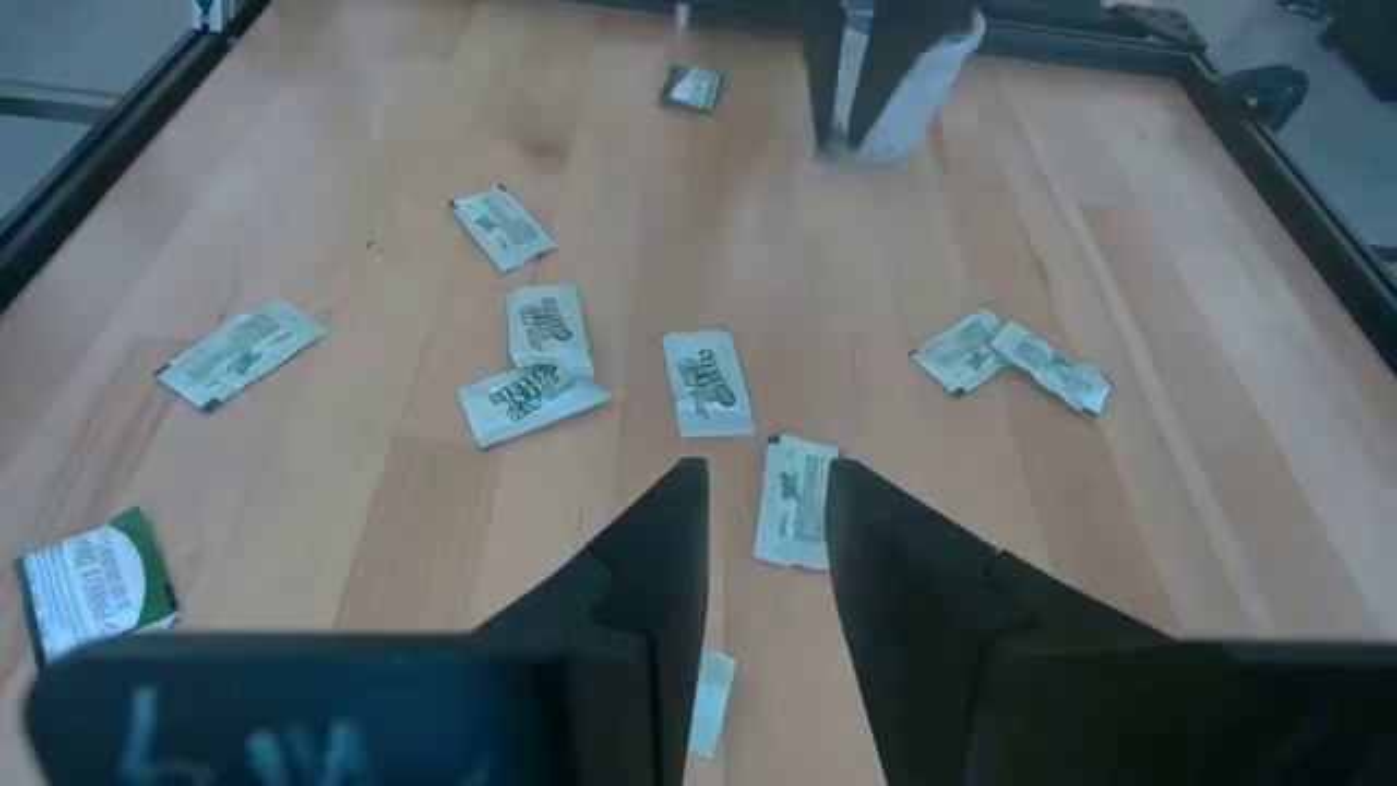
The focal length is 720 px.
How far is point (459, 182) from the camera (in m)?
0.41
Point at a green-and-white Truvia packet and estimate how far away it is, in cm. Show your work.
Pixel: (520, 400)
Edge pixels: (467, 420), (581, 377)
Span in the image = √((581 − 467)² + (420 − 377)²) = 122 px
Physical span ≈ 5.3 cm
Depth = focal length × physical span ÷ span in the image = 720 × 5.3 ÷ 122 = 31.3 cm
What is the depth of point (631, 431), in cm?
31.7
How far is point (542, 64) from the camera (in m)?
0.49
